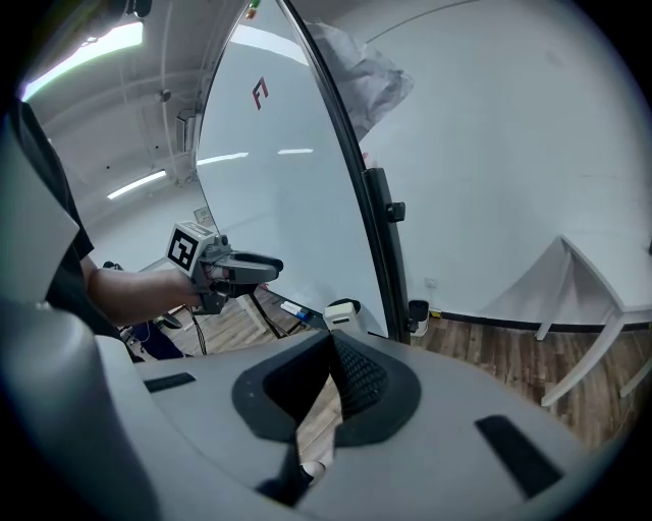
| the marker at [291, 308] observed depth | 51cm |
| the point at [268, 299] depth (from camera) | 227cm |
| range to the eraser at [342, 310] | 27cm |
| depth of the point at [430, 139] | 65cm |
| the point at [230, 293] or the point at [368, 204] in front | the point at [368, 204] |
